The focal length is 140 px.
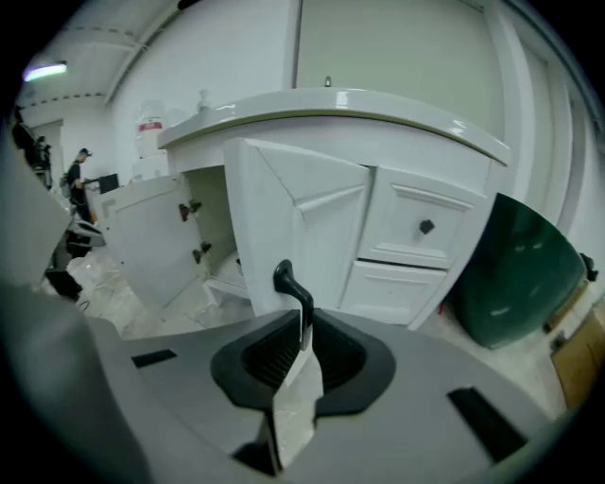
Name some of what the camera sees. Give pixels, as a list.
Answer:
- sink (331, 103)

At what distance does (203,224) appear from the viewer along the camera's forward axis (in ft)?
1.740

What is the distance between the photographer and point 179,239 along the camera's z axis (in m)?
0.428

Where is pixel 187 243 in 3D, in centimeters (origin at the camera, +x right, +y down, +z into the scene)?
(-45.6, 0.9, 46.8)

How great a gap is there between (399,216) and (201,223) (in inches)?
26.89

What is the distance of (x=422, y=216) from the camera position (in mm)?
278

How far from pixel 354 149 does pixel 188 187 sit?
545 mm

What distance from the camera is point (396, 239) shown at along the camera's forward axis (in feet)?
1.073

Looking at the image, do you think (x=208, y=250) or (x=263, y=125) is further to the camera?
(x=208, y=250)

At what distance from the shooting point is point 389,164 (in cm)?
23.8

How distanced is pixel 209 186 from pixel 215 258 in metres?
0.335

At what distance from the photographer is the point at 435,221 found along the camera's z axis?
0.275m

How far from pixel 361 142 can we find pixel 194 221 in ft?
1.987

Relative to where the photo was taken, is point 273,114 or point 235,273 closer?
point 273,114

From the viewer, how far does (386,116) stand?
19.0 cm

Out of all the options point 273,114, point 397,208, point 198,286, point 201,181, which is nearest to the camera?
point 273,114

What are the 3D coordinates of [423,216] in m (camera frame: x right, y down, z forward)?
(0.278, -0.056, 0.276)

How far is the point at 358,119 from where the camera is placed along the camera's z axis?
211mm
